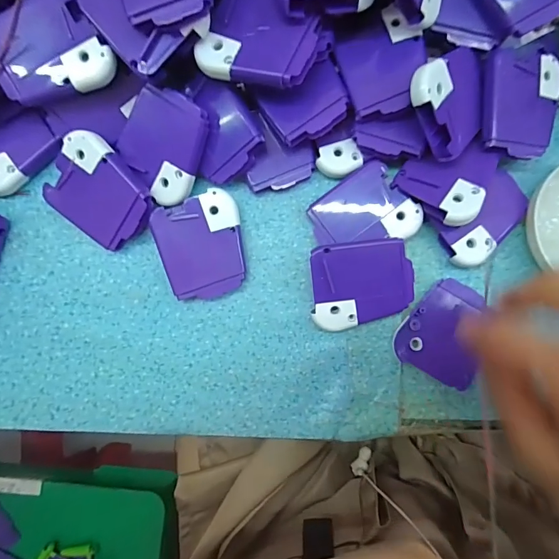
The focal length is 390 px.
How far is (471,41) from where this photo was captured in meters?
0.212

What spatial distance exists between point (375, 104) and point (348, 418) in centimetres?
18.9

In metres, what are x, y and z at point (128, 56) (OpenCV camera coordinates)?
(-0.080, -0.121, 0.213)

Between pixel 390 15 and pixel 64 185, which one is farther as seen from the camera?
pixel 64 185

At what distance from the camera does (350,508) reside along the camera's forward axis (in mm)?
337

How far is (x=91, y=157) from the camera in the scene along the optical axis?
0.237m

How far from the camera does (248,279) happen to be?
250 millimetres

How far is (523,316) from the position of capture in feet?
0.487

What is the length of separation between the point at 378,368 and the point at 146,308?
0.151 meters

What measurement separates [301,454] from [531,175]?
0.947 feet

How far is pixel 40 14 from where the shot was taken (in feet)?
0.715

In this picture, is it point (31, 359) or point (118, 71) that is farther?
point (31, 359)

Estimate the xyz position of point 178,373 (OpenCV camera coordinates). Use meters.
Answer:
(-0.061, 0.058, 0.249)

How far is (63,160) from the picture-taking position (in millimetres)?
241

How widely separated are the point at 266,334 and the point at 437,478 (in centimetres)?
21.4

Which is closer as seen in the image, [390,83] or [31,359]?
[390,83]

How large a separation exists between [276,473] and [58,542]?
0.386m

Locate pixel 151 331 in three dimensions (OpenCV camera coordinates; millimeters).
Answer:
(-79, 32, 252)

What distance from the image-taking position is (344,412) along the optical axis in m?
0.239

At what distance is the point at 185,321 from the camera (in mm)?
251
